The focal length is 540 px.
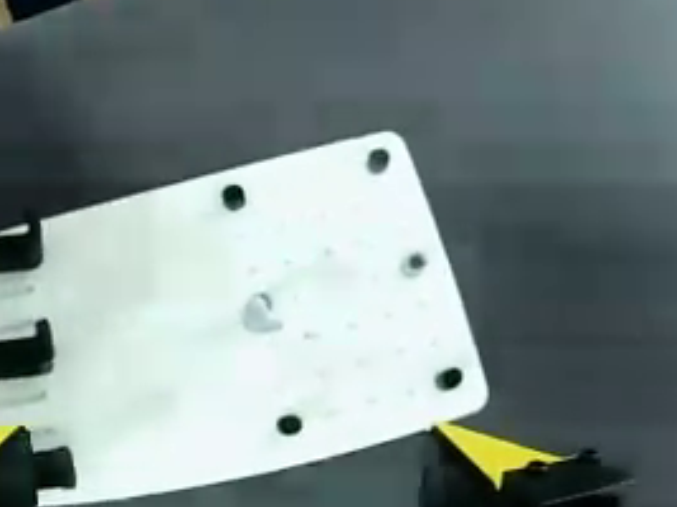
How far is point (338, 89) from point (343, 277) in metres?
0.120

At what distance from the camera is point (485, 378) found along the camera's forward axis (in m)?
0.269

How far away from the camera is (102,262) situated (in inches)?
10.56

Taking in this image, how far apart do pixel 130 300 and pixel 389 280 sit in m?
0.134

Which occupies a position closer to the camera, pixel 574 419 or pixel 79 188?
pixel 574 419

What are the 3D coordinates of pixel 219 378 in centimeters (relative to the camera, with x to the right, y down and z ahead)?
(-5.7, 6.2, 25.5)

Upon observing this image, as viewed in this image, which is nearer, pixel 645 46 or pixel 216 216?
pixel 216 216

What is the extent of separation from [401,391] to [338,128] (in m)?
0.153

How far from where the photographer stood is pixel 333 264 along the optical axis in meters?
0.277

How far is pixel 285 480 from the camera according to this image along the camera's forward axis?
0.246 metres

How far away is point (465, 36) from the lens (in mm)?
339

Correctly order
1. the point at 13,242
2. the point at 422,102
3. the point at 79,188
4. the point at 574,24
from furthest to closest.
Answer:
the point at 574,24
the point at 422,102
the point at 79,188
the point at 13,242

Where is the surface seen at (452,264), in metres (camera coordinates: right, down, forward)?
(0.062, 0.006, 0.287)

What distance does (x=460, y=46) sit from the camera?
336mm

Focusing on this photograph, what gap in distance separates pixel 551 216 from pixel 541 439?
12.6 cm

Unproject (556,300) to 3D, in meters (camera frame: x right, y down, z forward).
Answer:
(0.124, 0.026, 0.285)

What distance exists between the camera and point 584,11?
360 millimetres

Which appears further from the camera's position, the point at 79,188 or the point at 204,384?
the point at 79,188

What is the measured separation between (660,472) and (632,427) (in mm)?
38

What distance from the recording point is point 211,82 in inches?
12.41

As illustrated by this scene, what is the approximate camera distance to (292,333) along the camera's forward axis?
264 mm

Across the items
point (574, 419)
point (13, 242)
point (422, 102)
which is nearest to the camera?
point (13, 242)

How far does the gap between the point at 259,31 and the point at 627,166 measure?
25.9 centimetres
